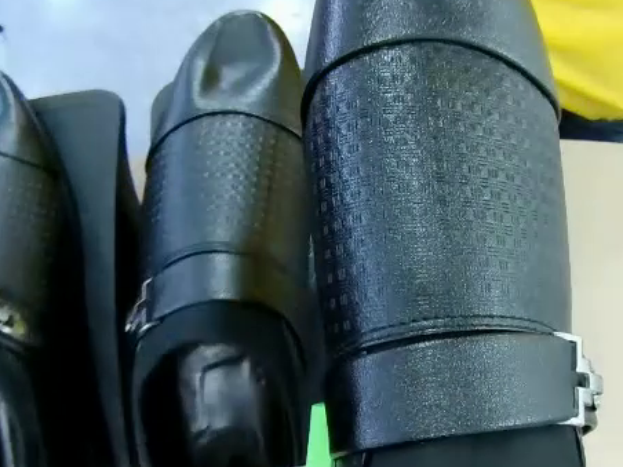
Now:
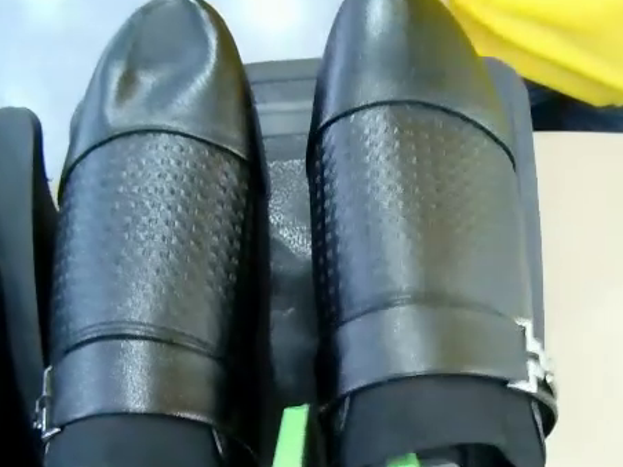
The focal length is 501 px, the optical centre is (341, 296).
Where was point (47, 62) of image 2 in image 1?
[70, 60]
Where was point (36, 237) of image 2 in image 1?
[117, 196]
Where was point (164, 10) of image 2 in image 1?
[237, 22]
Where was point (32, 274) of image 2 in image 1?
[111, 226]
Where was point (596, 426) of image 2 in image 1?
hidden
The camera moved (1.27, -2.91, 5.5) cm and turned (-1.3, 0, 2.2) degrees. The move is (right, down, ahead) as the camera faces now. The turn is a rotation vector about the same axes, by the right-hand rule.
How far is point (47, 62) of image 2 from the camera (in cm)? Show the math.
In image 1: (70, 60)
Lens distortion: too large to triangulate
Depth ≈ 128.7 cm
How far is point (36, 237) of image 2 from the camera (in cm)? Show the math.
In image 1: (117, 196)
Lens distortion: too large to triangulate
Depth ≈ 19.9 cm
